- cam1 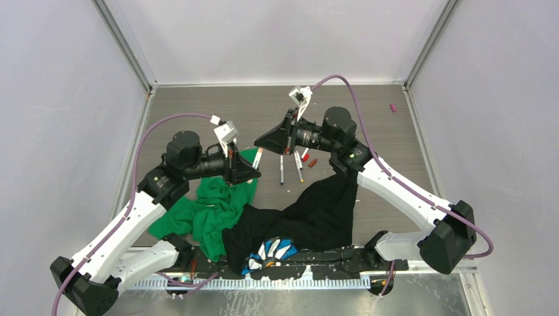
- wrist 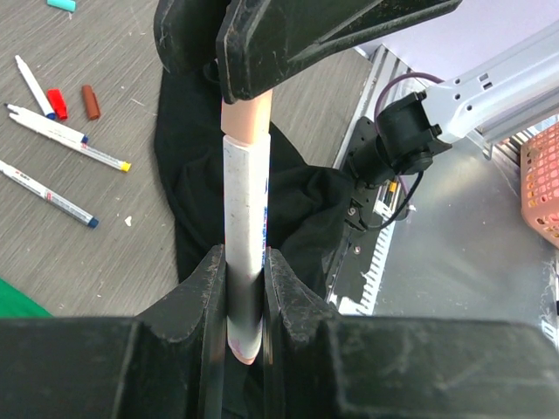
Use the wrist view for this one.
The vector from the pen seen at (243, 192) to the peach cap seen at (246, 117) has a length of 0.02 m.
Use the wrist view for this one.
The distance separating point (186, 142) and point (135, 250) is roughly 0.14 m.
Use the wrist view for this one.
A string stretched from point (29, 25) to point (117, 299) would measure 0.33 m.
